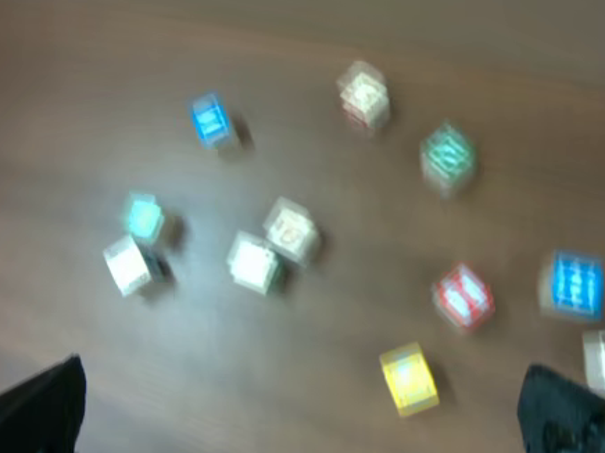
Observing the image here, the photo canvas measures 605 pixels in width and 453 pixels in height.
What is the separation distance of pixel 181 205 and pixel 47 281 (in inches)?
5.90

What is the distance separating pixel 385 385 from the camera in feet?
1.142

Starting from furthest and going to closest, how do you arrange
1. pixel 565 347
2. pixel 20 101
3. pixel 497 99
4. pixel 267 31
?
pixel 20 101
pixel 267 31
pixel 497 99
pixel 565 347

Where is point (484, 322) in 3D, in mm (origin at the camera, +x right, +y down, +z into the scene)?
(141, 74, 347)

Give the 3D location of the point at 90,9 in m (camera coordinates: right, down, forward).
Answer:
(-0.255, -0.262, 0.534)

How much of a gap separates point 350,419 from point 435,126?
258 mm

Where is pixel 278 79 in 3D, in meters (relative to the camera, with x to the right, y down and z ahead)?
(-0.024, -0.148, 0.451)

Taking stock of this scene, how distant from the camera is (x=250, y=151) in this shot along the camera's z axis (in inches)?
17.03

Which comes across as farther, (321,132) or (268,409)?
(321,132)

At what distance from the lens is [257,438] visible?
35.5 cm

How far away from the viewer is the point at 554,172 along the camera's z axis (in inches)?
14.55

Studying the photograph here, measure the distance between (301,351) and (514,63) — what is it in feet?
0.993

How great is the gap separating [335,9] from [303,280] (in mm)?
241

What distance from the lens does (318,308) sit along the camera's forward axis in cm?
37.6

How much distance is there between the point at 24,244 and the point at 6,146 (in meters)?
0.126

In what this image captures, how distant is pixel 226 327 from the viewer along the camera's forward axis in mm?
386

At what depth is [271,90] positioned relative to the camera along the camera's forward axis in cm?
44.8

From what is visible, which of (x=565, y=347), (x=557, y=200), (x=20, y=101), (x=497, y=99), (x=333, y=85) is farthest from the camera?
(x=20, y=101)

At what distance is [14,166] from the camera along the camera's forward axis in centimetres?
48.5

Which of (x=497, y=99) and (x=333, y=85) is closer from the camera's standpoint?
(x=497, y=99)

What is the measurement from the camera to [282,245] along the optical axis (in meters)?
0.366

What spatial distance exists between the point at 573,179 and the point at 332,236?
0.203 metres
